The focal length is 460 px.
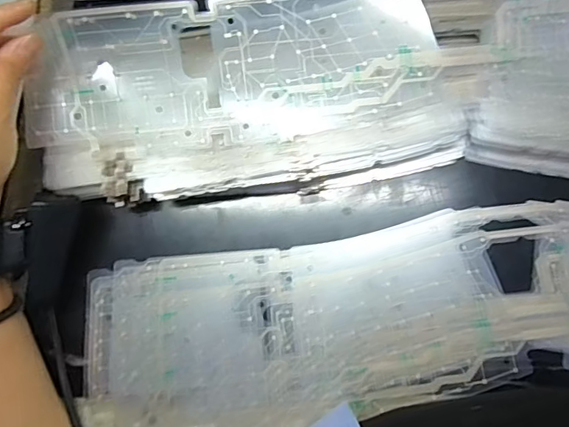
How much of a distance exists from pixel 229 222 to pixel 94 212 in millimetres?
101

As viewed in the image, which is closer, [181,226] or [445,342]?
[445,342]

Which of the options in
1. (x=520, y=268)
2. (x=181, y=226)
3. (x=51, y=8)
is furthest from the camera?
(x=51, y=8)

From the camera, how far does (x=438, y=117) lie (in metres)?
0.313

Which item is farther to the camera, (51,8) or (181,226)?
(51,8)

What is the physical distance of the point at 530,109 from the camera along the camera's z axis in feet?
0.995

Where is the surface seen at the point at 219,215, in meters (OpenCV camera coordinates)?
(-0.046, 0.000, 0.357)

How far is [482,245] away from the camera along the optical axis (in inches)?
12.89

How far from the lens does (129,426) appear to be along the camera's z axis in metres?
0.354

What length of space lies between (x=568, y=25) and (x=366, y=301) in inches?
9.43

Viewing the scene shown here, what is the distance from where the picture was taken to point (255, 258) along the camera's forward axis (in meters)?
0.355

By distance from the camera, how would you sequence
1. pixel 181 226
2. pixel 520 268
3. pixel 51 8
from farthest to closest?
pixel 51 8 > pixel 181 226 > pixel 520 268

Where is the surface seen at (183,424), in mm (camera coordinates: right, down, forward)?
(-66, 142, 350)

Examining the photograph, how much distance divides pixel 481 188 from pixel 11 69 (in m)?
0.326

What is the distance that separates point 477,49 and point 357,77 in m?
0.086

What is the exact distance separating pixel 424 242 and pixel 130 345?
0.224 m

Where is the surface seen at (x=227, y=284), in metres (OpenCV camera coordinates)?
(-0.039, 0.049, 0.354)

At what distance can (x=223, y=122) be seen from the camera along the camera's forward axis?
0.326 meters

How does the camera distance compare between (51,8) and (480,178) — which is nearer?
(480,178)

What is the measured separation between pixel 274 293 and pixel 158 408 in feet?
0.359

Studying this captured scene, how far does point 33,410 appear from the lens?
1.048 ft

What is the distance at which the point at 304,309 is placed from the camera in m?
0.343

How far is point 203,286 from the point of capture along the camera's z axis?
0.357 m
